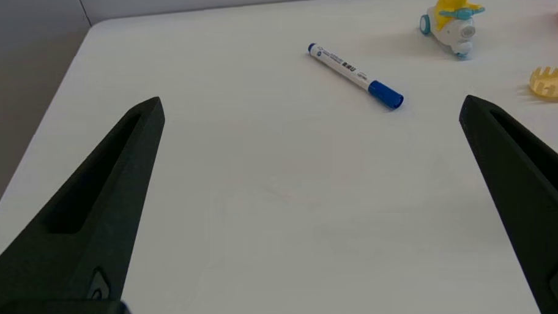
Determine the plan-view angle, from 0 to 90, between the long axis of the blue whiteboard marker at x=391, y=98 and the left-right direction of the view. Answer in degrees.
53°.
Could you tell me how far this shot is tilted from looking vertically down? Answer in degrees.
42°.
